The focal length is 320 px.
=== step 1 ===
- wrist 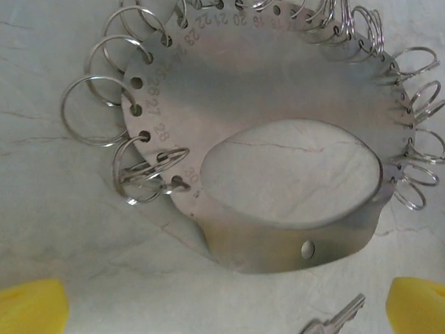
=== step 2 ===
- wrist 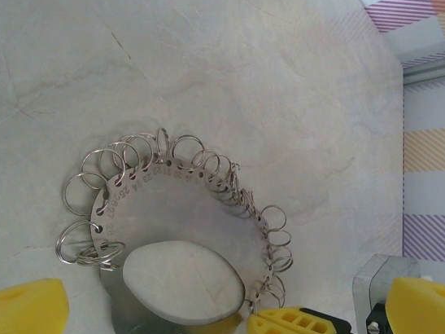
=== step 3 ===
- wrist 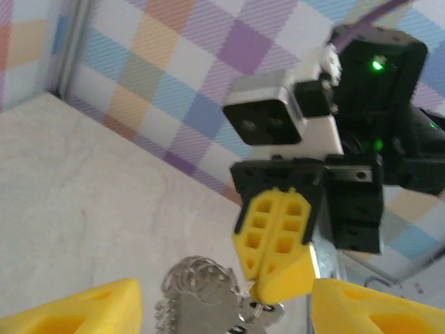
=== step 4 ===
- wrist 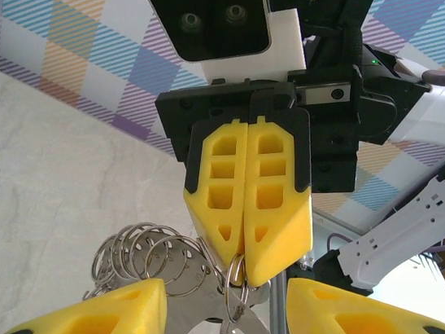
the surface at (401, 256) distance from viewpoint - 445 millimeters.
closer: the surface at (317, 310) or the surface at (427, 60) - The surface at (317, 310).
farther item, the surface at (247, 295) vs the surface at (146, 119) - The surface at (146, 119).
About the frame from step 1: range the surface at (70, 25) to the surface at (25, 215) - 60 millimeters.
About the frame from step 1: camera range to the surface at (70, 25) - 99 millimeters.
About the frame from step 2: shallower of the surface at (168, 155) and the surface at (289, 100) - The surface at (168, 155).
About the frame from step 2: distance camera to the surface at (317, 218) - 349 millimeters.
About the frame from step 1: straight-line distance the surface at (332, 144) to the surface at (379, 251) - 73 millimeters.
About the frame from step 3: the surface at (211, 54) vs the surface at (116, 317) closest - The surface at (116, 317).
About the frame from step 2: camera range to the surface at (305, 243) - 326 millimeters.
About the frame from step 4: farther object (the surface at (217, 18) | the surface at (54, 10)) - The surface at (54, 10).
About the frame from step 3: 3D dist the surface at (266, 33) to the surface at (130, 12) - 286 millimeters.
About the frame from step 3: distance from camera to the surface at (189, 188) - 720 millimeters.
